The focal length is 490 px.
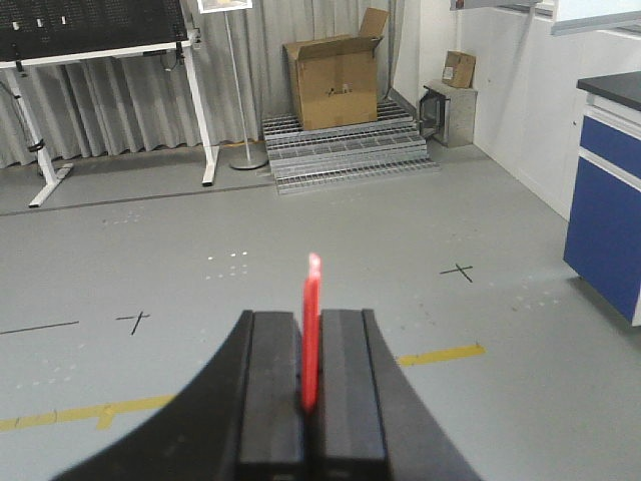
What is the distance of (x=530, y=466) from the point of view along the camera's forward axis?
122.0 cm

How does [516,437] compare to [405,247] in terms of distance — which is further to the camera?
[405,247]

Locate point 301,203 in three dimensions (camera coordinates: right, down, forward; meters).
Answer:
(-0.039, -0.075, 2.619)

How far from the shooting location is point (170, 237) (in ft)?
7.927

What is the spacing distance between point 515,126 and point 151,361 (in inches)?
82.08

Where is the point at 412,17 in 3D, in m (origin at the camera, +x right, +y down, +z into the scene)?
(0.687, -1.341, 3.325)

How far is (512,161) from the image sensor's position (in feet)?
8.834

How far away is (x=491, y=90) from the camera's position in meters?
2.826

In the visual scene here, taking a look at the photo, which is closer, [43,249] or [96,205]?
[43,249]

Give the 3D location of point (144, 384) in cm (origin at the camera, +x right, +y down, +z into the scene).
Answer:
(-52.2, 52.8, 157.9)

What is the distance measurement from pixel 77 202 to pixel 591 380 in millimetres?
2652

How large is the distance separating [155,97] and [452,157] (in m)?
1.988

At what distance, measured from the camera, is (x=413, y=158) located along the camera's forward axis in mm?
2942

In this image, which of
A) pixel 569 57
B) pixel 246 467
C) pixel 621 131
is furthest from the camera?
pixel 569 57

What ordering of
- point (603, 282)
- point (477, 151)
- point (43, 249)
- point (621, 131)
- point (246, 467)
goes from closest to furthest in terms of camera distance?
1. point (246, 467)
2. point (621, 131)
3. point (603, 282)
4. point (43, 249)
5. point (477, 151)

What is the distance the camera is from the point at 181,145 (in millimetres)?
3589

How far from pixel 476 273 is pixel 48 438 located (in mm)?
1547

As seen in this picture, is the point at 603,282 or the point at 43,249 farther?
the point at 43,249

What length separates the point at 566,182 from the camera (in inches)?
87.36

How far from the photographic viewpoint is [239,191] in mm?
2823

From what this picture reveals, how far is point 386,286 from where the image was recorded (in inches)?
75.45

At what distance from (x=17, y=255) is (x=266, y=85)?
6.255 ft

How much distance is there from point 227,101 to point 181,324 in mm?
2015
